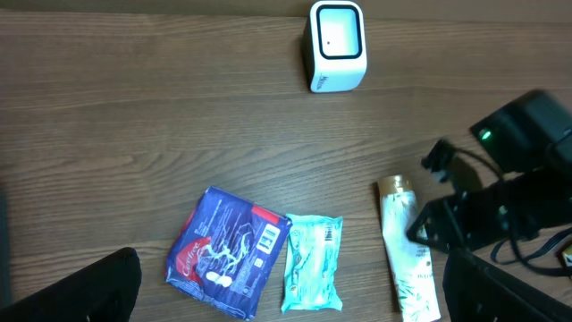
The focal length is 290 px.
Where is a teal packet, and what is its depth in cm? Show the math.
Pixel: (315, 237)
Endpoints: (286, 263), (336, 263)
Apparent size = 336 - 286 = 50 px
Real size ≈ 6.8 cm
Depth = focal length × real size / apparent size = 290 × 6.8 / 50 = 39.4 cm
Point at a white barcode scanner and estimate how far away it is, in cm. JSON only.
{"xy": [334, 54], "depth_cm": 45.0}
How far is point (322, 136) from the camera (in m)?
0.479
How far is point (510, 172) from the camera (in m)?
0.288
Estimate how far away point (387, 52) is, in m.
0.557
